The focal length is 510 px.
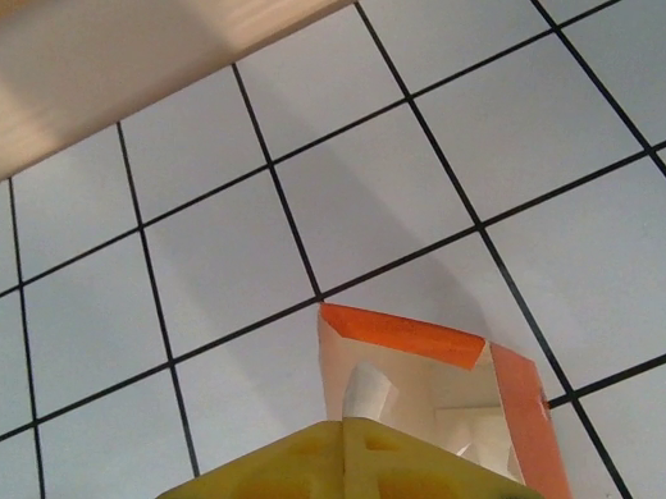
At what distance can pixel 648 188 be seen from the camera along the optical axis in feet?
0.884

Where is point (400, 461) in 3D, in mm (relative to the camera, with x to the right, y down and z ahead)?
(10, 31, 73)

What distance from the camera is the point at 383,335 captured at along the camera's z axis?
0.148 meters

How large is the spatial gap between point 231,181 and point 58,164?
15.2 centimetres

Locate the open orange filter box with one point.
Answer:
(514, 398)

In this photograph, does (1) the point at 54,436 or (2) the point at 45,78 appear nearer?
(1) the point at 54,436

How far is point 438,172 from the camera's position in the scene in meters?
0.304

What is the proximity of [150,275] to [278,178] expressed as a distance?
106 mm

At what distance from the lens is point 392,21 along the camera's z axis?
353 millimetres

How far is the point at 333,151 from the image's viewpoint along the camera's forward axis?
12.91 inches

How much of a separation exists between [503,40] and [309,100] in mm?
131

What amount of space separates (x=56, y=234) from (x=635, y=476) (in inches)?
15.03

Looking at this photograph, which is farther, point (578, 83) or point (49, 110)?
point (49, 110)

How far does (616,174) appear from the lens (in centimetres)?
27.6

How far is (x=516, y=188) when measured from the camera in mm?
288

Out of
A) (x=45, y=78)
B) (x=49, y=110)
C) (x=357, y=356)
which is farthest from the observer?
(x=49, y=110)

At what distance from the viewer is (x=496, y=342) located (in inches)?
10.31

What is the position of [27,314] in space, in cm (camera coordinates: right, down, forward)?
(-21.1, 4.5, 34.5)
